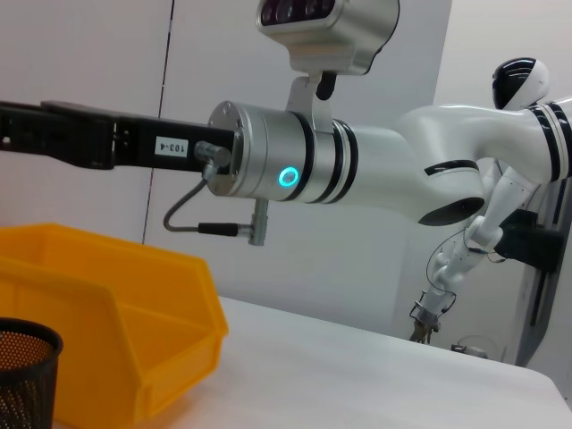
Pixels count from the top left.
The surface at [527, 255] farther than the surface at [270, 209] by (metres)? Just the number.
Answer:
0.98
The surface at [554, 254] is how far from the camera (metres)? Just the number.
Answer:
1.73
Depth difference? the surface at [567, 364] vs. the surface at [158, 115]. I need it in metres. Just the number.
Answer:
0.87
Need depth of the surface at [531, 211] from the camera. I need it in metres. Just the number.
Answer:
1.83
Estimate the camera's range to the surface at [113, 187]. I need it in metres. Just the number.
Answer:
0.82
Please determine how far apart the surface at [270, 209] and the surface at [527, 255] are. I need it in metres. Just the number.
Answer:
1.28
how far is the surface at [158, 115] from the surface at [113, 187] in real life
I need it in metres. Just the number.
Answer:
0.13
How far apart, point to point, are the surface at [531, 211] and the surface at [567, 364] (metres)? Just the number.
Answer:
0.49
